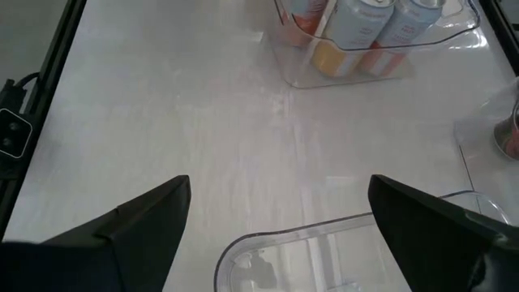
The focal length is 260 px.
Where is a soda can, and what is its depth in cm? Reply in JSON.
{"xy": [359, 17], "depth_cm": 30.1}
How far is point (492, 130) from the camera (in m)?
0.403
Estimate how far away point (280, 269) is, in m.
0.290
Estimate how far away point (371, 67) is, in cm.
39.3
